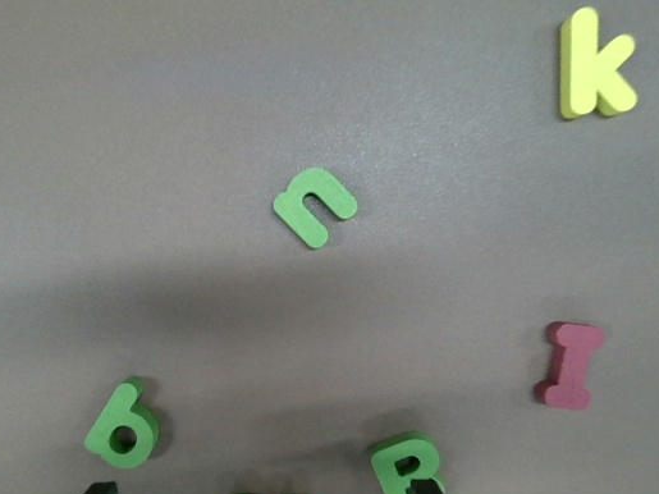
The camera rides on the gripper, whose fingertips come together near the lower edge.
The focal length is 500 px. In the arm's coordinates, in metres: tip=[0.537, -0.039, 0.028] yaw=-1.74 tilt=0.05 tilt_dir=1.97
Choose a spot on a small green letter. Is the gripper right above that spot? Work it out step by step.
Small green letter: at (407, 457)
Spot straight below the gripper: (273, 449)
Gap right in the picture: about 0.053 m
Gap up in the picture: about -0.004 m
Picture right, in the arm's axes = (cos(yaw), sin(yaw)) = (cos(-1.74), sin(-1.74)) = (-0.168, -0.986)
Picture up, in the arm's axes = (-sin(yaw), cos(yaw)) = (0.986, -0.168)
Move = gap right * picture right + gap up * picture up = 0.053 * (-0.168, -0.986) + (-0.004) * (0.986, -0.168) = (-0.013, -0.052) m
Target = tip + move = (0.537, -0.039) + (-0.013, -0.052) = (0.524, -0.091) m
Length of the move = sqrt((-0.013)^2 + (-0.052)^2) = 0.054 m
Lined up (within 0.02 m)? 0.054 >= 0.02, so no
